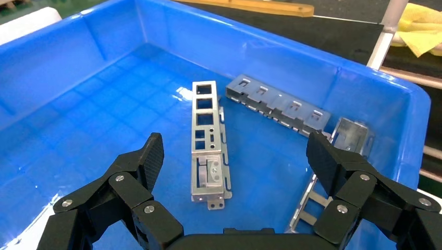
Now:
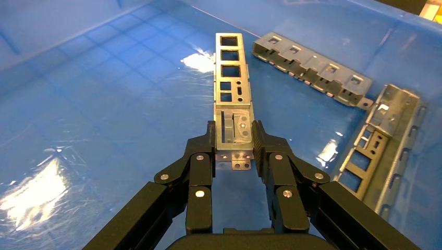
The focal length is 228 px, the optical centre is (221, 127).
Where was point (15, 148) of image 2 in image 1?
[16, 207]
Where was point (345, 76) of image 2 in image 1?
[307, 112]
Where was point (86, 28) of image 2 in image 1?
[75, 83]
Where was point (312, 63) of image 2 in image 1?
[277, 102]
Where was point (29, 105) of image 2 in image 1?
[27, 163]
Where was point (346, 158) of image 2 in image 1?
[311, 188]
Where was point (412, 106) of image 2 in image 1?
[363, 136]
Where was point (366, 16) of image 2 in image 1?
[316, 63]
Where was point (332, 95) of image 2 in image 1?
[297, 129]
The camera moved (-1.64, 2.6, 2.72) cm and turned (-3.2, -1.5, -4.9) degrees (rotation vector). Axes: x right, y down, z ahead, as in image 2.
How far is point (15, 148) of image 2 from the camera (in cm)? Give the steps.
In image 1: (16, 207)
Lens distortion: small
Without the rotation = (16, 207) rotated by (3.2, 1.5, 4.9) degrees = (24, 175)
Disparity in y = 175 - 148 = 27 px
Pixels from centre = 175 - 127 = 48 px
Depth = (focal length × move down - pixels from centre × move ahead) / disparity = (228 × 2.6 - 48 × 2.72) / 27 = (592.8 - 130.56) / 27 = 462.24 / 27 = 17.1 cm
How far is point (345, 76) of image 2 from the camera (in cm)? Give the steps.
In image 1: (307, 112)
Lens distortion: small
Without the rotation = (307, 112) rotated by (3.2, 1.5, 4.9) degrees = (316, 107)
Disparity in y = 107 - 76 = 31 px
Pixels from centre = 107 - 127 = -20 px
Depth = (focal length × move down - pixels from centre × move ahead) / disparity = (228 × 2.6 - (-20) × 2.72) / 31 = (592.8 - (-54.4)) / 31 = 647.2 / 31 = 20.9 cm
